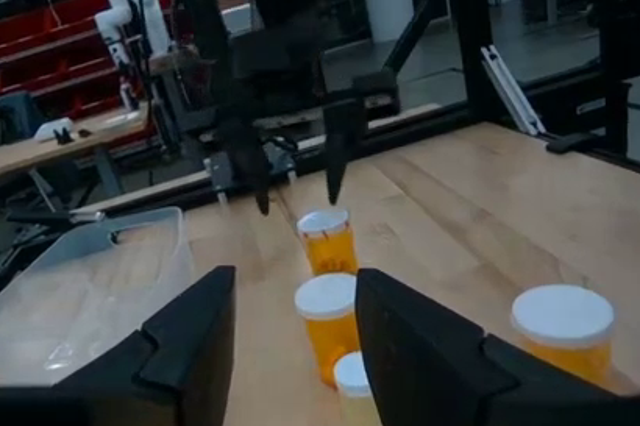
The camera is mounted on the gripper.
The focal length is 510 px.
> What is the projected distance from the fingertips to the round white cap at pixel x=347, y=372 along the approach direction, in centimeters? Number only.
12.8
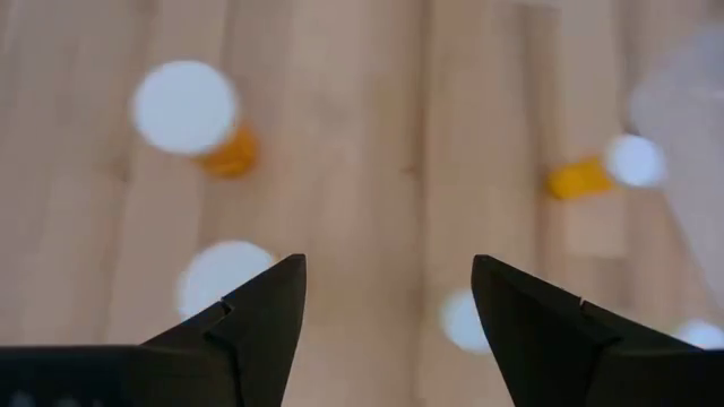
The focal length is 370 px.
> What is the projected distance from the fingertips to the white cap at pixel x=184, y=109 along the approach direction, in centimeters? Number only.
6.9
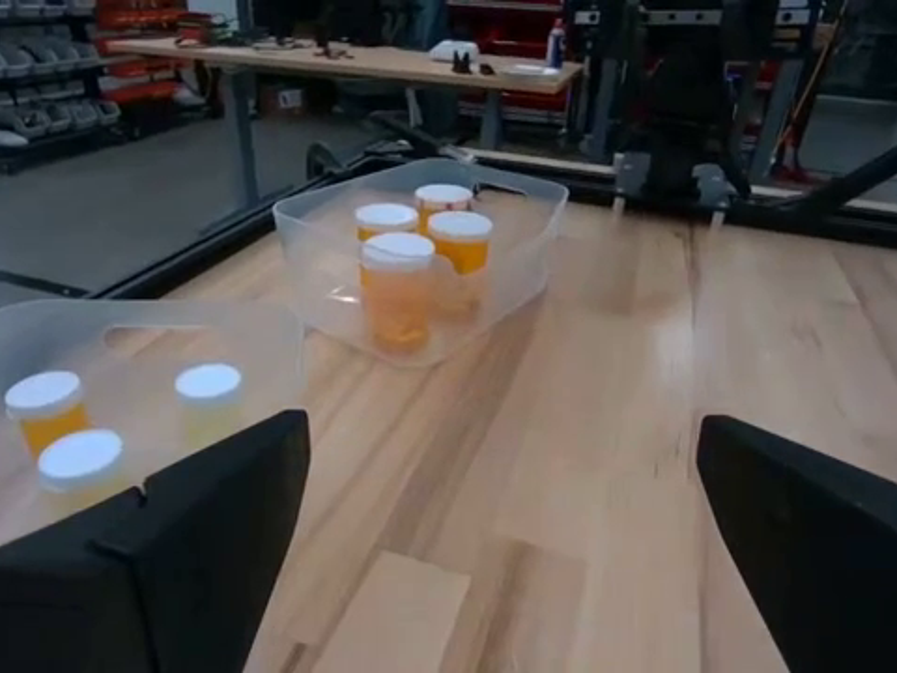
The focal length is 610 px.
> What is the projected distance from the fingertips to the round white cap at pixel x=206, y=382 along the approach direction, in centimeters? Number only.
14.0
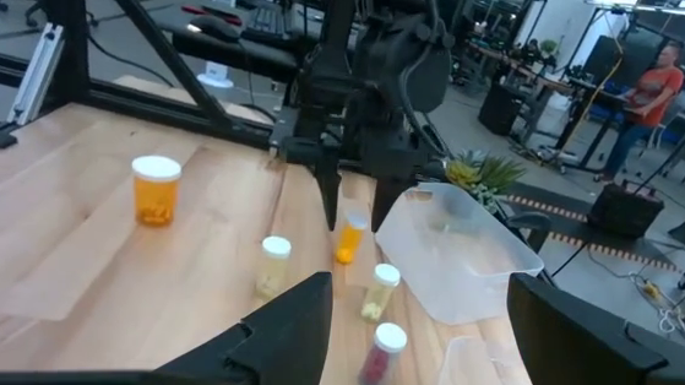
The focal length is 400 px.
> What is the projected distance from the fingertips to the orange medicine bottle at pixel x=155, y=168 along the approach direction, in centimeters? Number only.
29.9
